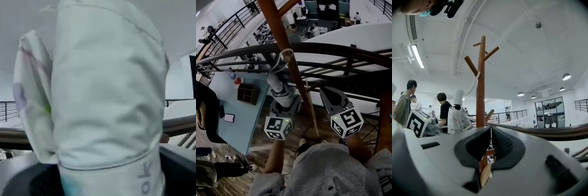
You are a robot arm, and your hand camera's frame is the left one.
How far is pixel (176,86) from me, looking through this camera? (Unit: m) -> About 3.98 m
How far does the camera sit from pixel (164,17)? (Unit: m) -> About 3.25 m
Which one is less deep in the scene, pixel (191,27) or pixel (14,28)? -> Pixel (191,27)
